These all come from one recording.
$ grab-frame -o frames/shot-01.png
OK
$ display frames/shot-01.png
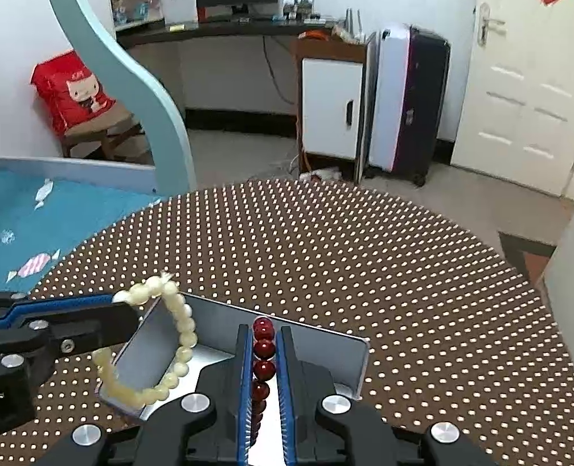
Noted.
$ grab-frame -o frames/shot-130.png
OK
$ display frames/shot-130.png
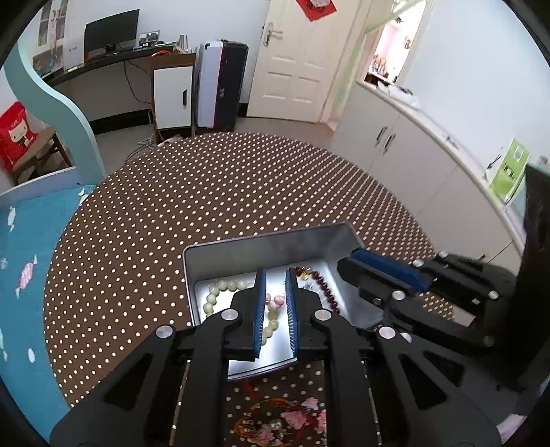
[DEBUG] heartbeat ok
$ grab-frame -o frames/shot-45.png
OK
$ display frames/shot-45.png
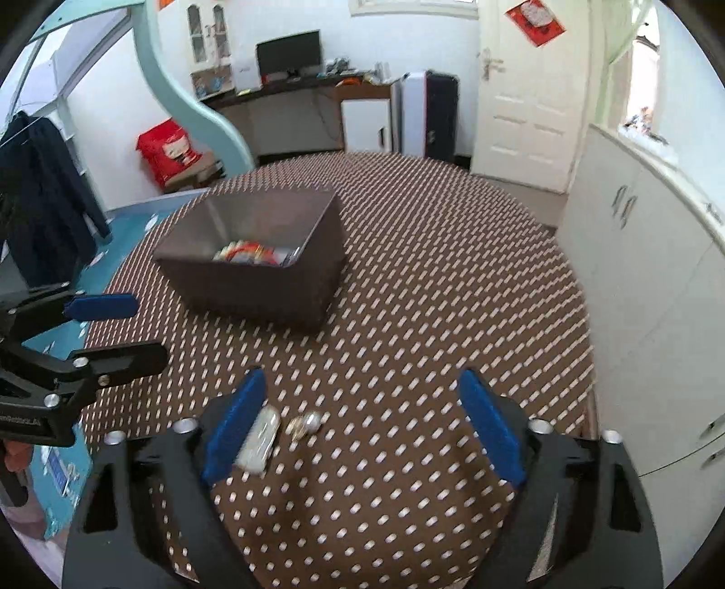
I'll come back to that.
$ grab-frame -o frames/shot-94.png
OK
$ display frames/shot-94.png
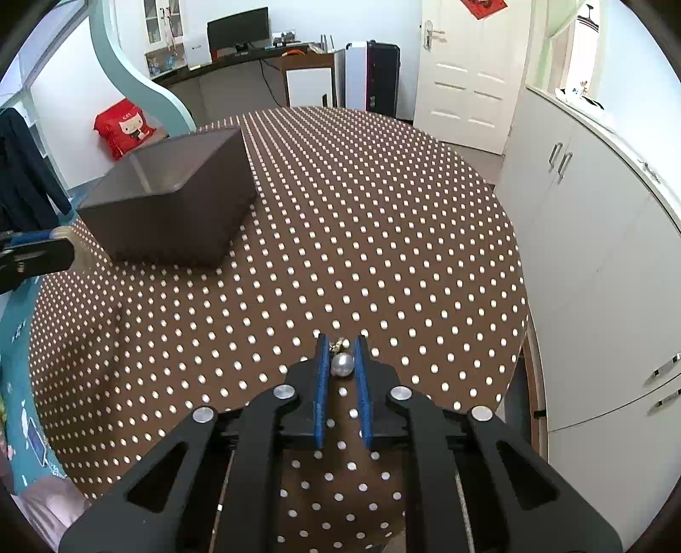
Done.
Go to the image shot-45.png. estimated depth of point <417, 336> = 194 mm
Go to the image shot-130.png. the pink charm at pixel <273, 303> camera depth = 183 mm
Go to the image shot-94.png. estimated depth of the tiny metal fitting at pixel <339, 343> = 135 mm
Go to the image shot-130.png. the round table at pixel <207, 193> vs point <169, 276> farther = the round table at pixel <207, 193>
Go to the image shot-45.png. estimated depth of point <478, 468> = 128 mm
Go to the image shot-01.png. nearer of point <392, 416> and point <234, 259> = point <392, 416>
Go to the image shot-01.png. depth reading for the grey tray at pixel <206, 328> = 249 mm
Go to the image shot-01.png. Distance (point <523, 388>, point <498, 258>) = 162 mm
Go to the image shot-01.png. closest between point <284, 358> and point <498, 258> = point <284, 358>
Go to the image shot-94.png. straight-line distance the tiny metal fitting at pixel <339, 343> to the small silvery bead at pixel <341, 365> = 15 mm
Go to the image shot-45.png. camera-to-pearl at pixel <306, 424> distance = 152 mm
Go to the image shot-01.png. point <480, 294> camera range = 309 mm
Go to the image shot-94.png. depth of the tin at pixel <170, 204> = 127 mm
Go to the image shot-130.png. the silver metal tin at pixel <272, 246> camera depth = 170 mm
